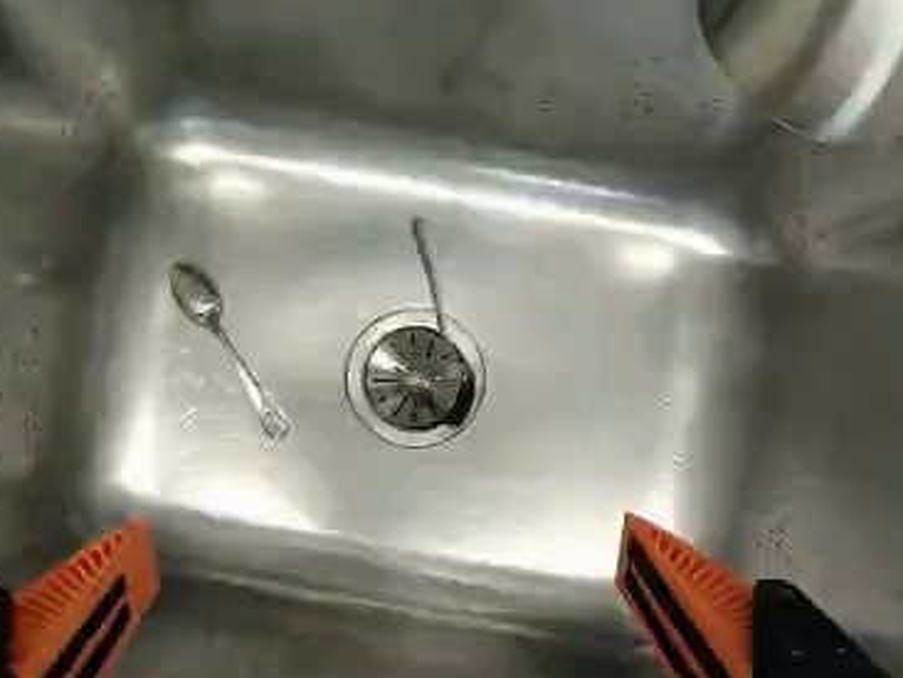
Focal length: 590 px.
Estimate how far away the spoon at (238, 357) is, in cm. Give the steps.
True size ≈ 16.1 cm
Edge pixels: (175, 262), (287, 431)
Size in the image = √((287 − 175)² + (431 − 262)²) = 203 px
Distance = focal length × true size ÷ size in the image = 590 × 16.1 ÷ 203 = 46.8 cm
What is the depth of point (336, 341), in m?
0.482
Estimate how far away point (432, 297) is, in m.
0.482
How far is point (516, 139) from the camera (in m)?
0.435
